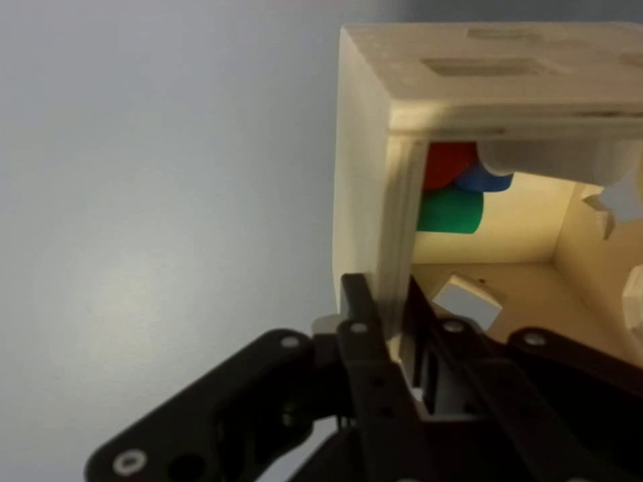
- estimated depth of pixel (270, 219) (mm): 430
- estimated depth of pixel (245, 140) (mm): 409
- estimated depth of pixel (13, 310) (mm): 448
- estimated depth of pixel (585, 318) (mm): 250
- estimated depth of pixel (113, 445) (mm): 83
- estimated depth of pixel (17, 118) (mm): 384
